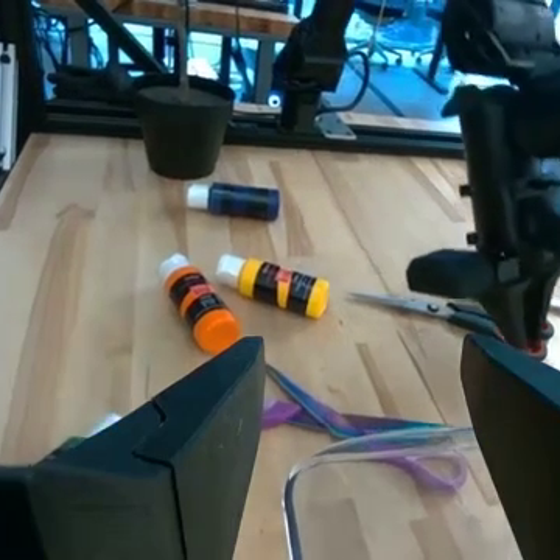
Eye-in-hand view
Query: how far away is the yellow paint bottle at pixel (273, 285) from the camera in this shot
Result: The image puts the yellow paint bottle at pixel (273, 285) at a depth of 43.6 centimetres.
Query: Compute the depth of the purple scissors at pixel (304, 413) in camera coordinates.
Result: The camera is separated from the purple scissors at pixel (304, 413) by 35.9 centimetres.
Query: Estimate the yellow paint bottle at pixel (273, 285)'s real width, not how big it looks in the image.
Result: To fit around the yellow paint bottle at pixel (273, 285), the fingers should spread 3.2 centimetres.
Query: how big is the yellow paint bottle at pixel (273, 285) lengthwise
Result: The estimated length of the yellow paint bottle at pixel (273, 285) is 10.3 centimetres.
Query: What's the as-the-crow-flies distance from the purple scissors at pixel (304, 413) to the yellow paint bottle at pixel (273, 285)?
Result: Straight-line distance, the purple scissors at pixel (304, 413) to the yellow paint bottle at pixel (273, 285): 12.1 centimetres.
